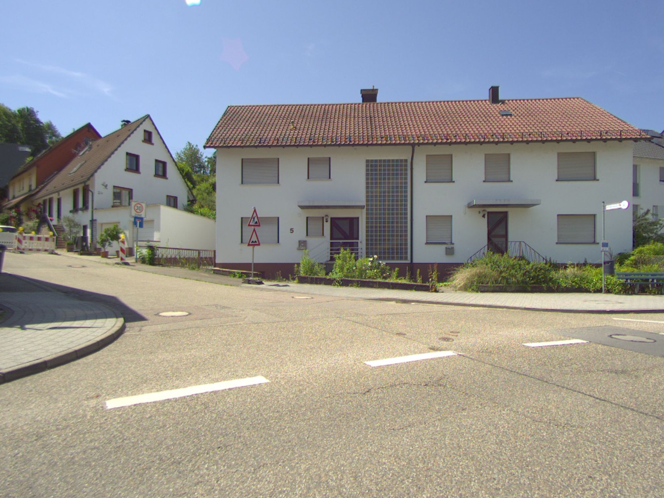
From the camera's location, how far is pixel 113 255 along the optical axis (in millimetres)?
24078

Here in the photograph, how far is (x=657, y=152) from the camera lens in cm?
3024

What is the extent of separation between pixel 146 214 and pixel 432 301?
1919cm

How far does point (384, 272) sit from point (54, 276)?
12390mm

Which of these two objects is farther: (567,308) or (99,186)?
(99,186)

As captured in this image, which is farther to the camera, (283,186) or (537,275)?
(283,186)

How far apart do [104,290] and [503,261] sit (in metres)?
13.5

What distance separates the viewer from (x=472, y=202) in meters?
19.3

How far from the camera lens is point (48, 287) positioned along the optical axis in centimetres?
1182

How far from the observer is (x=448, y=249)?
19306mm

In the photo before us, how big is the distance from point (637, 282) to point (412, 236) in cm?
890

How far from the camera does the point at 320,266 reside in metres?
18.4

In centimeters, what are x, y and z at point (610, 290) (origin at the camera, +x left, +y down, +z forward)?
(-1021, 146, 1528)

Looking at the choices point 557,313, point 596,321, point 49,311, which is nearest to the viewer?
point 49,311

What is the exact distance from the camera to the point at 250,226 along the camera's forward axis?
19.9m

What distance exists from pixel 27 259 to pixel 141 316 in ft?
49.7

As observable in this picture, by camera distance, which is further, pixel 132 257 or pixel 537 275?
pixel 132 257

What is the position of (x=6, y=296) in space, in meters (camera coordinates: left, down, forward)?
(7.32, 1.02, 9.22)

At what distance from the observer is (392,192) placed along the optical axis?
1969 cm

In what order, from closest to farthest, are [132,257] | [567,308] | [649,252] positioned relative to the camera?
1. [567,308]
2. [649,252]
3. [132,257]

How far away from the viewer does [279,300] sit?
447 inches

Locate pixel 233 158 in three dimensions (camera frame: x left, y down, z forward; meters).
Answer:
(4.76, -4.20, 19.93)

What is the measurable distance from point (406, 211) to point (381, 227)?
52.9 inches
